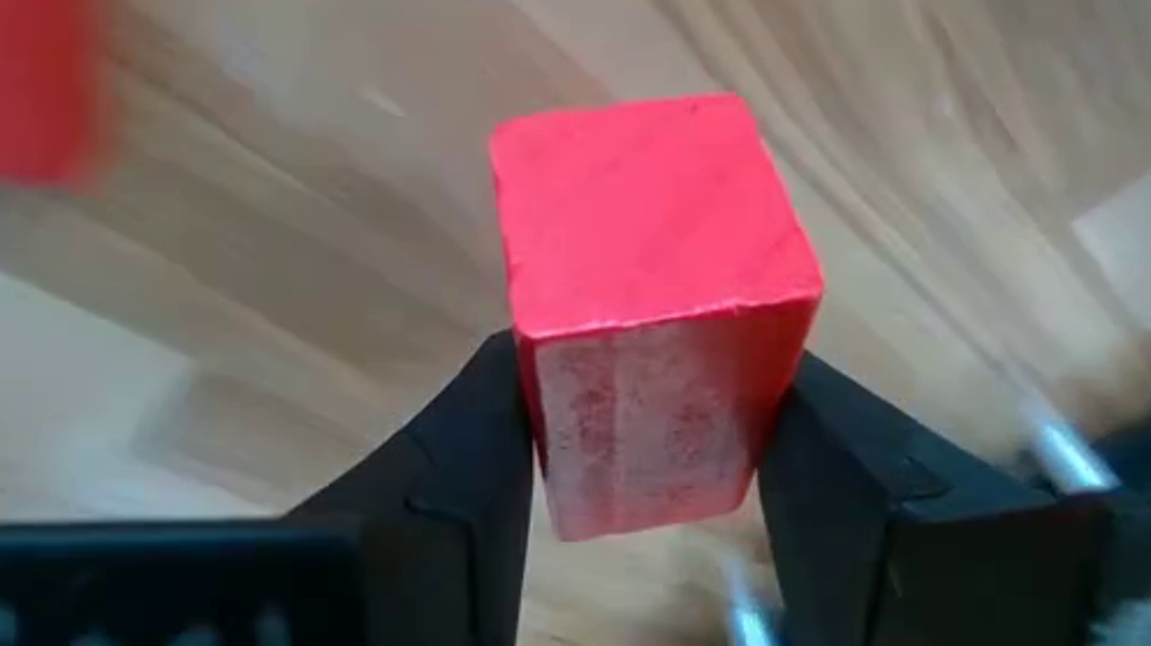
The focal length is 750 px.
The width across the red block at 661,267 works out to 0.03 m.
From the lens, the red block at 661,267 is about 0.07 m away.
